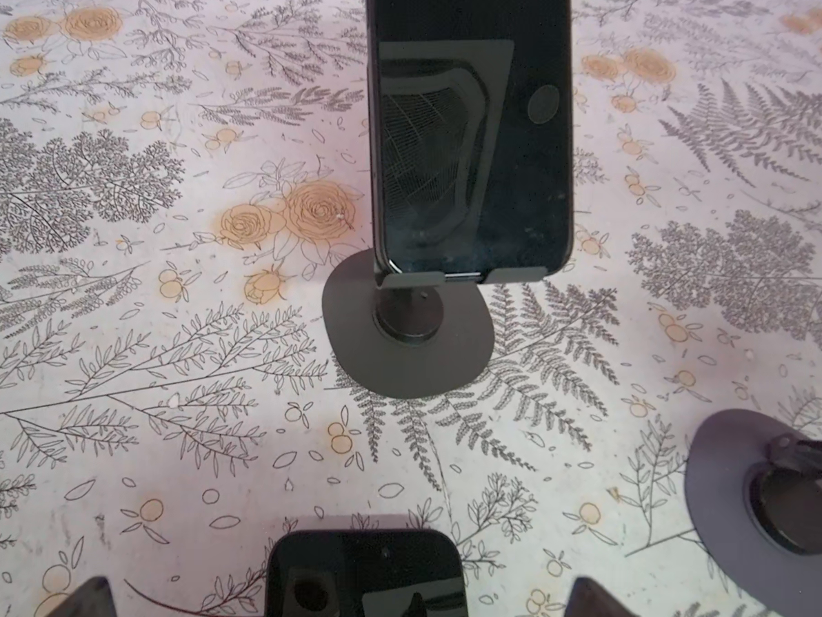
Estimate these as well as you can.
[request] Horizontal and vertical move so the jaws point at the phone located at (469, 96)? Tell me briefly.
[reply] Shift it 41 mm right and 84 mm up.
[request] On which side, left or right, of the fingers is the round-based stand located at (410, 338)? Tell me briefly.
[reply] Confirmed: right.
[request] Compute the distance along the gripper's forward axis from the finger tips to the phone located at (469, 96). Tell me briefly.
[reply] It's 107 mm.
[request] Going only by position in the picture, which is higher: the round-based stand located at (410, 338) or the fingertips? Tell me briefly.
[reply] The round-based stand located at (410, 338) is higher in the picture.
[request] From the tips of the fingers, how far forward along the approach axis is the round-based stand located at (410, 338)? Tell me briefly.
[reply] Approximately 127 mm.
